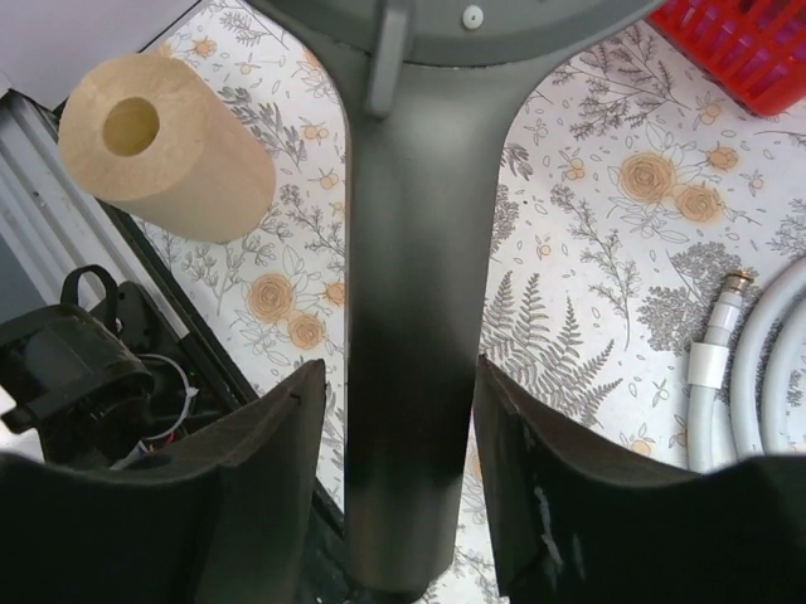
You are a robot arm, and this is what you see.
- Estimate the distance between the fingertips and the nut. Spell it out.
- Twenty-nine centimetres
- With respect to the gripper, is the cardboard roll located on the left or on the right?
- Left
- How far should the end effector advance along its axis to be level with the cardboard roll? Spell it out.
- Nineteen centimetres
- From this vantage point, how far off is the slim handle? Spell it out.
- Eleven centimetres
